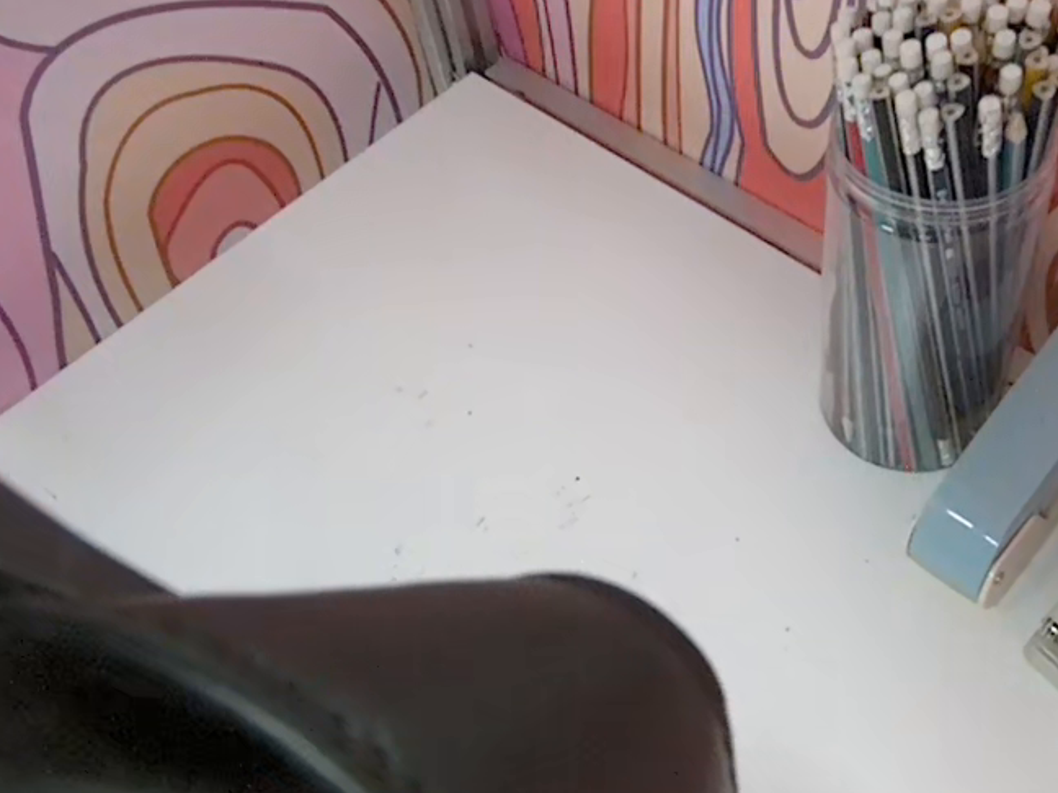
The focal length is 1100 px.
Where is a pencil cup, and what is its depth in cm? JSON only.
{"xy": [924, 263], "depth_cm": 41.7}
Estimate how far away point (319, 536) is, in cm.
51.5
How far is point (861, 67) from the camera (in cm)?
37.9
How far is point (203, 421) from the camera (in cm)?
56.0
